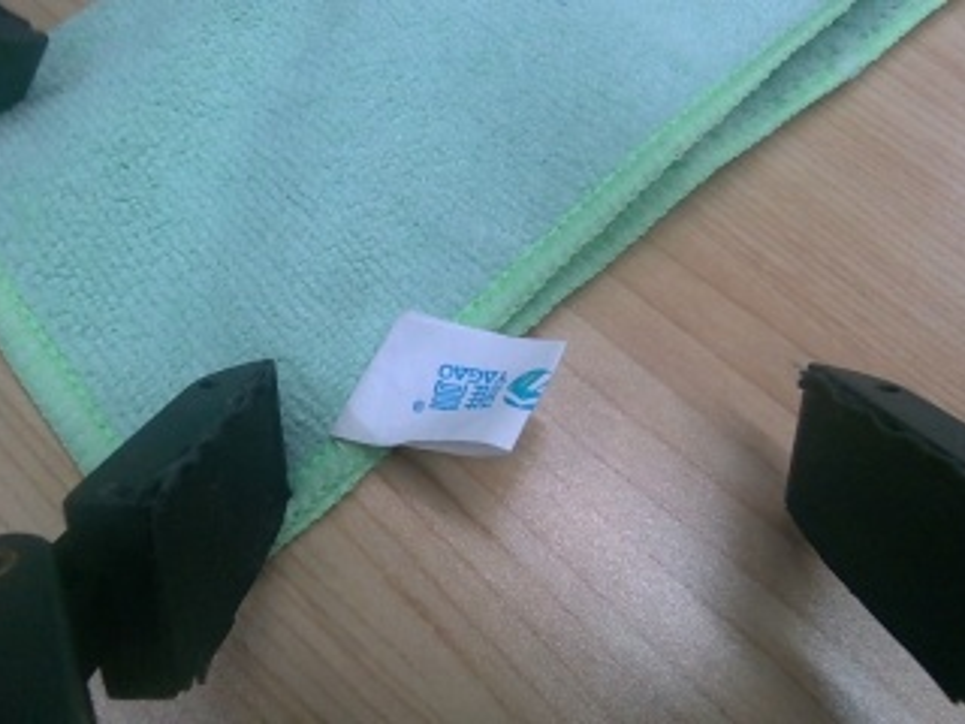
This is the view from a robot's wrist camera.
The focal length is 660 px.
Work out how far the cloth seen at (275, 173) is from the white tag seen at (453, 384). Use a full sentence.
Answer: The Euclidean distance from the cloth seen at (275, 173) to the white tag seen at (453, 384) measures 2.5 in.
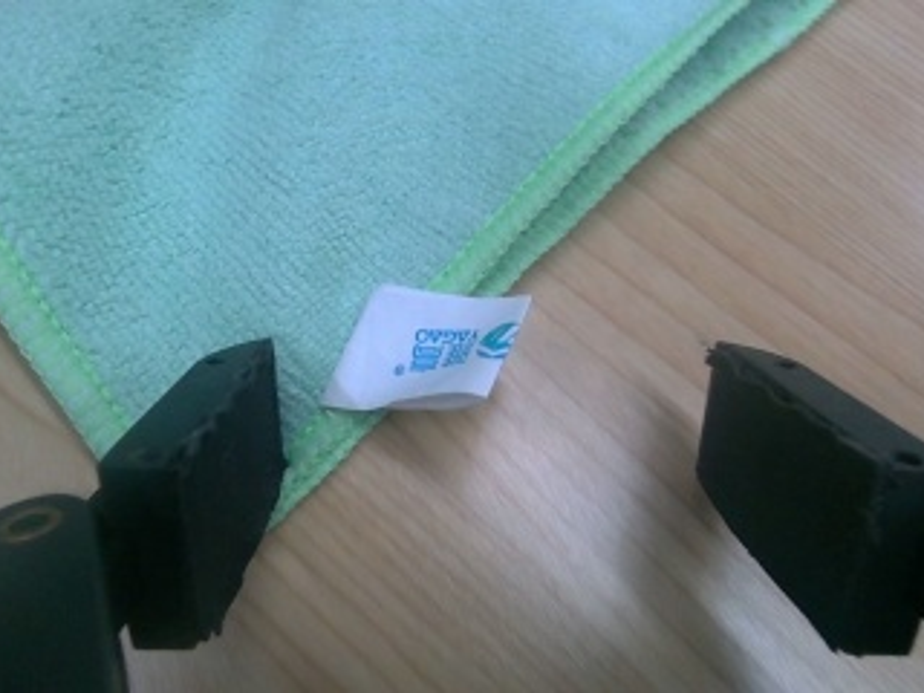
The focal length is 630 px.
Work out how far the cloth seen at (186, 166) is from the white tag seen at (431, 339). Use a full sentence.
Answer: The Euclidean distance from the cloth seen at (186, 166) to the white tag seen at (431, 339) measures 2.2 in.
